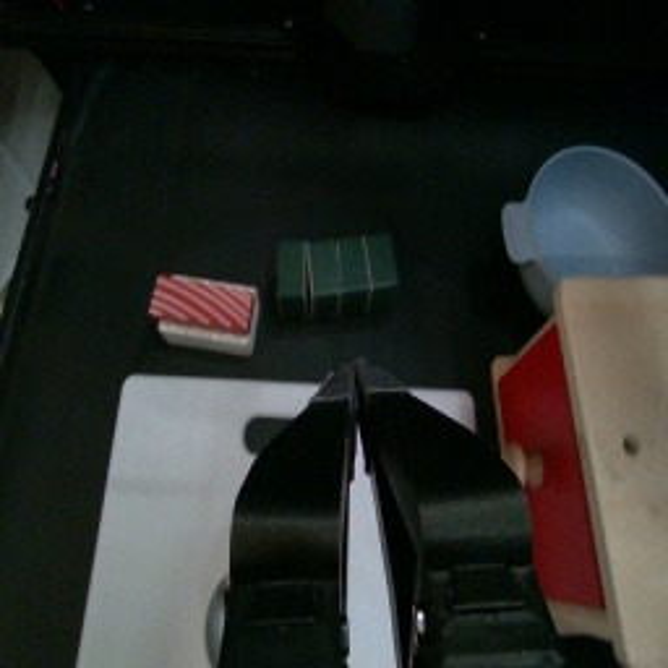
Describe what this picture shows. A black gripper reaches over a white board on a dark surface, with a red-and-white striped block, a dark green segmented block, a pale blue bowl and a wooden box with a red front around it.
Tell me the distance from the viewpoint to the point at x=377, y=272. I'd estimate 32.3 cm.
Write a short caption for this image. Gripper above a white board and toy-like objects
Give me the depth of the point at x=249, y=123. It's about 41.4 cm away.
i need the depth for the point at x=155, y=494 30.5 cm from the camera.
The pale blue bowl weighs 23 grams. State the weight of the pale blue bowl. The pale blue bowl weighs 23 grams.
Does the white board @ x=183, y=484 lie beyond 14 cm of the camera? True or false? true
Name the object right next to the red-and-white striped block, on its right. The dark green segmented block
